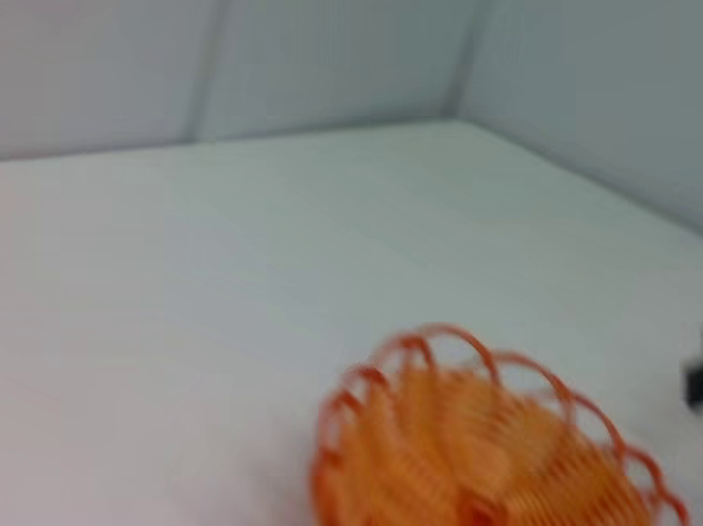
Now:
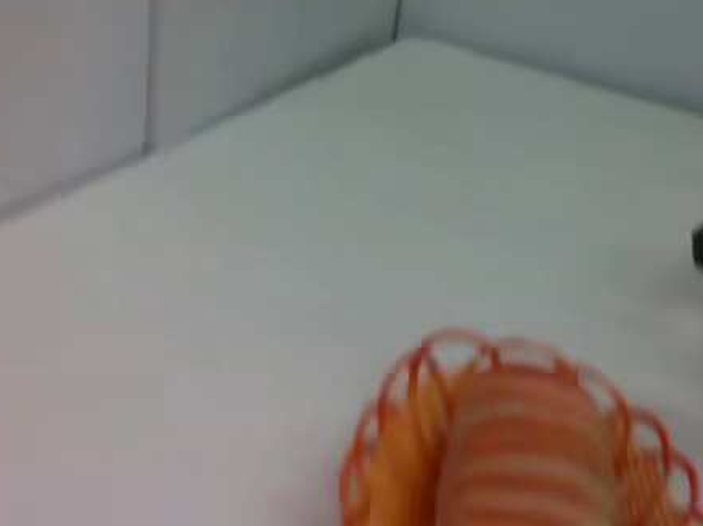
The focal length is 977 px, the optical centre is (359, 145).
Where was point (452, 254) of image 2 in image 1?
[463, 290]
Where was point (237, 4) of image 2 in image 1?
[303, 29]
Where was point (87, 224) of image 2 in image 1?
[115, 176]
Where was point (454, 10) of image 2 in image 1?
[507, 104]
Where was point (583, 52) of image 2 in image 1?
[627, 166]
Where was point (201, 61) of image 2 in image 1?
[257, 73]
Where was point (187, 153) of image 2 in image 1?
[224, 149]
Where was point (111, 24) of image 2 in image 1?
[183, 5]
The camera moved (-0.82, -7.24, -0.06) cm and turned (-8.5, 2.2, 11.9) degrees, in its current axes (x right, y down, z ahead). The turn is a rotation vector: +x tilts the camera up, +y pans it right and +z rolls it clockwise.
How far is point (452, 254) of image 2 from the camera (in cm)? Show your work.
In image 1: (463, 290)
Lens distortion: small
With the camera's turn undone = (463, 290) rotated by (8.5, -2.2, -11.9) degrees = (437, 124)
Disparity in y = 124 - 254 = -130 px
Pixels from centre = 124 - 145 = -21 px
Depth = (focal length * move down - pixels from centre * move ahead) / disparity = (977 * (-7.24) - (-21) * (-0.06)) / (-130) = (-7073.48 - 1.26) / (-130) = -7074.74 / (-130) = 54.4 cm
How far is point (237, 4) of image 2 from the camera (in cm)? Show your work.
In image 1: (303, 29)
Lens distortion: small
With the camera's turn undone = (303, 29) rotated by (8.5, -2.2, -11.9) degrees = (225, -103)
Disparity in y = -103 - 4 = -107 px
Pixels from centre = -103 - 145 = -248 px
Depth = (focal length * move down - pixels from centre * move ahead) / disparity = (977 * (-7.24) - (-248) * (-0.06)) / (-107) = (-7073.48 - 14.88) / (-107) = -7088.36 / (-107) = 66.2 cm
